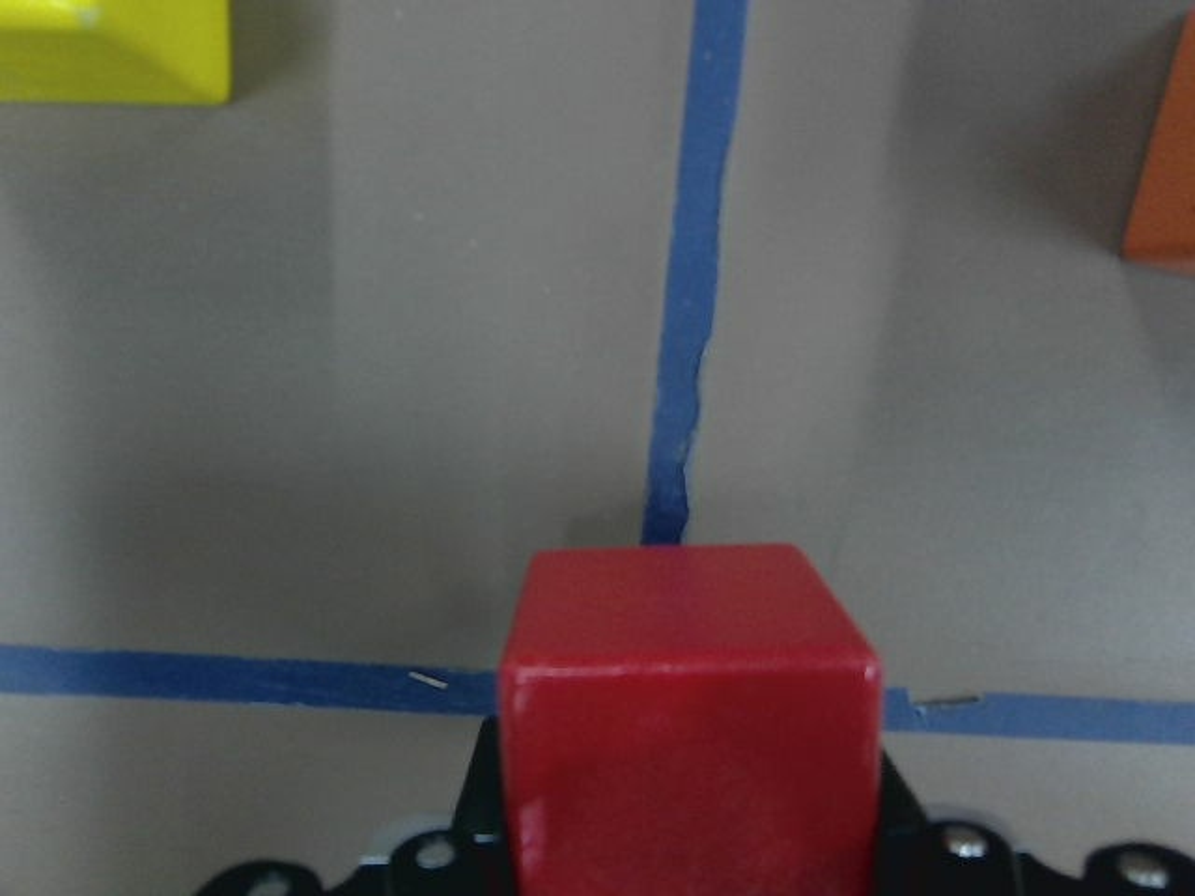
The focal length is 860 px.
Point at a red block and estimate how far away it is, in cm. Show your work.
Position in the image: (691, 689)
Endpoints: (501, 720), (878, 720)
Apparent size = 878 - 501 = 377 px
True size ≈ 5.1 cm
Distance from the camera = focal length · true size / apparent size = 860 · 5.1 / 377 = 11.6 cm
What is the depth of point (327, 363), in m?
0.161
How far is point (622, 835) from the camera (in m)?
0.118
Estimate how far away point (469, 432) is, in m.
0.165
